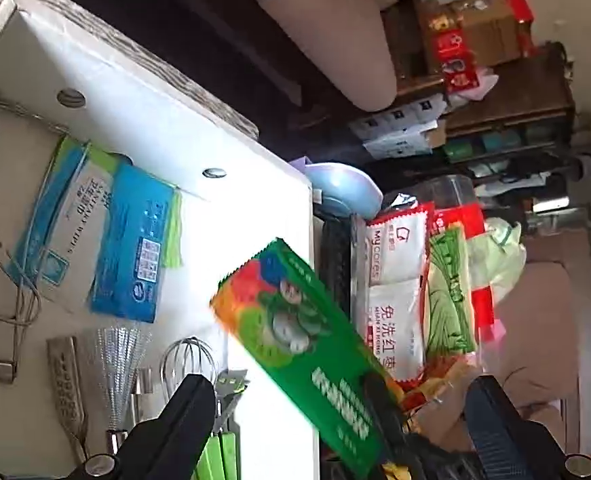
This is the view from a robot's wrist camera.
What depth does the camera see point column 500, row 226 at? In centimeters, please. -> roughly 106.7 cm
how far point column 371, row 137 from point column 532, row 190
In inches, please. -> roughly 60.1 in
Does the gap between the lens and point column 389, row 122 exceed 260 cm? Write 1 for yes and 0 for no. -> 0
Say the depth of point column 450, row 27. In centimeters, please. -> roughly 158.9 cm
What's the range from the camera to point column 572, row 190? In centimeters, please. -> roughly 279.9 cm
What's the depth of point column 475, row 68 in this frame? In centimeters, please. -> roughly 181.8 cm
